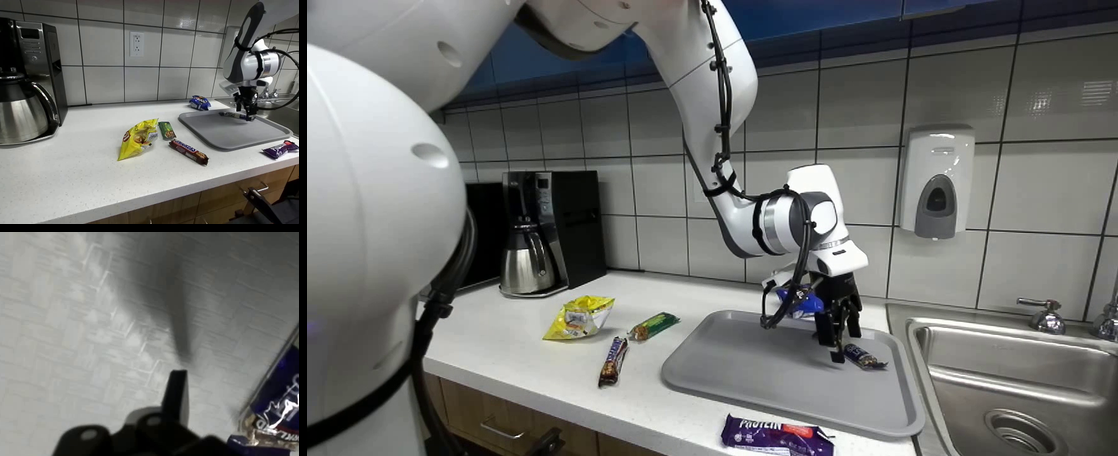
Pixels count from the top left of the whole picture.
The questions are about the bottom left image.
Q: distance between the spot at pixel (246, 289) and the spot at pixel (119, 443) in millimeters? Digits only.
81
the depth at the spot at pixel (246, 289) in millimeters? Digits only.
150
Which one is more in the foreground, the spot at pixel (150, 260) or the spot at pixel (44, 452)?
spot at pixel (150, 260)
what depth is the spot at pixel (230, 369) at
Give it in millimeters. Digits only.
173
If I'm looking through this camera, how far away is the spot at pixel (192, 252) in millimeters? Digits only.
143
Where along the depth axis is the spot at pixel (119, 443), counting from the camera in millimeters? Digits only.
114
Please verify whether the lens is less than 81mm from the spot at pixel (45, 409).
no
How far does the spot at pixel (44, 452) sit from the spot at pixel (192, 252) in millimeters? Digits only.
133
